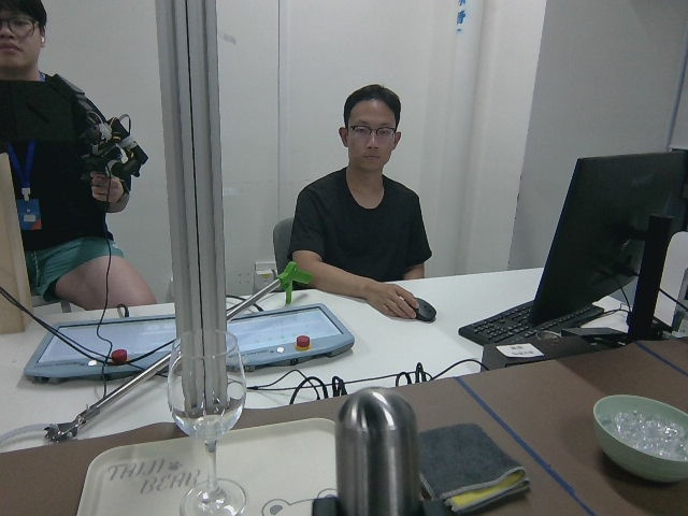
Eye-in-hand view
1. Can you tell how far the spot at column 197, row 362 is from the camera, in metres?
about 0.487m
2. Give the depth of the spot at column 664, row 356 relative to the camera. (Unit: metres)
about 0.916m
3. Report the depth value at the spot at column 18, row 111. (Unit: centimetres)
about 102.3cm
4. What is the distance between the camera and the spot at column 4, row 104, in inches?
about 39.7in
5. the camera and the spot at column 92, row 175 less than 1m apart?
no
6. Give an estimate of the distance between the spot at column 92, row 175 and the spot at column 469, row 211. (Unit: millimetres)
about 1853mm
